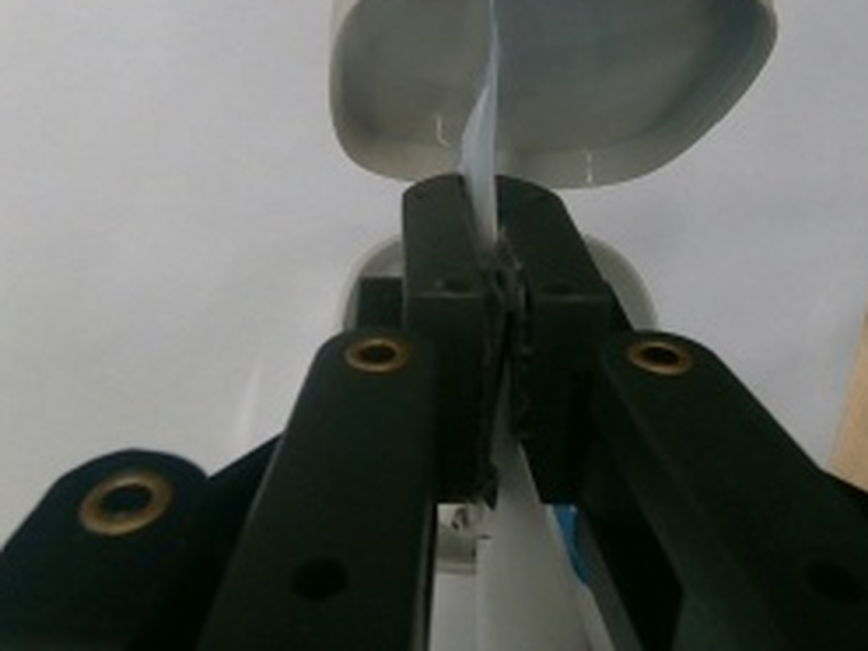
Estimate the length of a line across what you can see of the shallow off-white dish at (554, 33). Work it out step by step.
Actual size ≈ 7.1 cm
Edges: (334, 30), (771, 50)
Size in pixels = √((771 - 334)² + (50 - 30)²) = 437 px
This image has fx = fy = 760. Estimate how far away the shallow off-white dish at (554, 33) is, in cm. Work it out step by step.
Distance = focal length × actual size / size in pixels = 760 × 7.1 / 437 = 12.3 cm
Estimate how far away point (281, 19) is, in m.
0.301
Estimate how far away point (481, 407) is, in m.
0.088
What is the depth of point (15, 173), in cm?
27.1
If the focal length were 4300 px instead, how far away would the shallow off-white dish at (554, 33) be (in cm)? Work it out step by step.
Distance = focal length × actual size / size in pixels = 4300 × 7.1 / 437 = 69.9 cm
